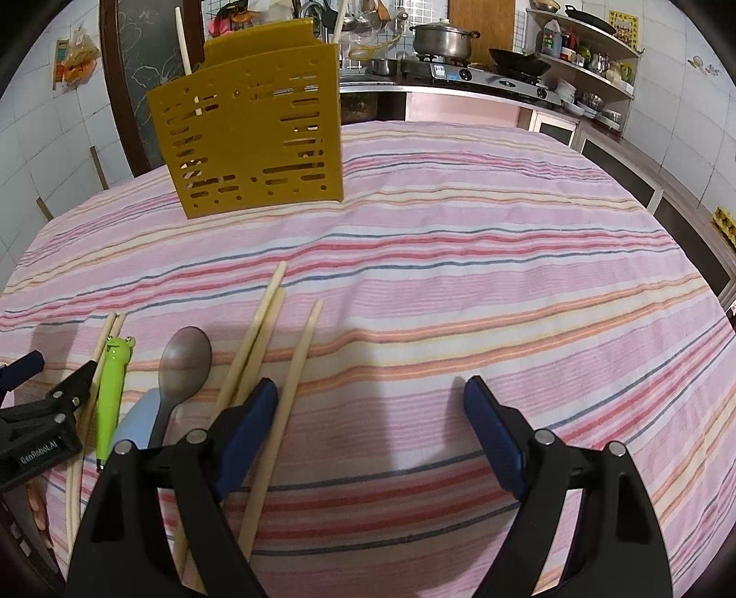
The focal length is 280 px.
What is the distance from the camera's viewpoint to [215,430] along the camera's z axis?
76 millimetres

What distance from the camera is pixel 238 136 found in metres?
0.170

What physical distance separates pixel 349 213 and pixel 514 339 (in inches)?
5.48

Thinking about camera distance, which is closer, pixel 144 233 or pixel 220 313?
pixel 220 313

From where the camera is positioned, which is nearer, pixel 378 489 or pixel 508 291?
pixel 378 489

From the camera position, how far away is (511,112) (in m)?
0.906

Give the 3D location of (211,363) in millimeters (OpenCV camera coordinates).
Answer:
(-79, 31, 125)

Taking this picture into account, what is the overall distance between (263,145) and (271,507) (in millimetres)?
224

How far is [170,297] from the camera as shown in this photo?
153mm

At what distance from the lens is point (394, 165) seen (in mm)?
254

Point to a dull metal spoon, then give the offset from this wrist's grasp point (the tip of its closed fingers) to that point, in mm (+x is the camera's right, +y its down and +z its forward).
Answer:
(183, 363), offset (-97, -5, -7)

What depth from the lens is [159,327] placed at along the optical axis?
0.456ft

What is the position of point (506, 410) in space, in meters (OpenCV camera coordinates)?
(0.049, 0.038, 0.087)

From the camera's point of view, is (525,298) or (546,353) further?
(525,298)

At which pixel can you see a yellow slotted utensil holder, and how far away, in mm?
[250, 137], 173 mm

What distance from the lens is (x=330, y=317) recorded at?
0.470ft

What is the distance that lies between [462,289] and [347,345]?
7.2cm

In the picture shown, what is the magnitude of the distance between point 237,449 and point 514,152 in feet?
1.324

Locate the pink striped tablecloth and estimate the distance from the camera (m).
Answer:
(506, 285), 0.156 m

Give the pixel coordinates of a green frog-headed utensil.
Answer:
[112,391]

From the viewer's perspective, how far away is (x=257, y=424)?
9.2cm
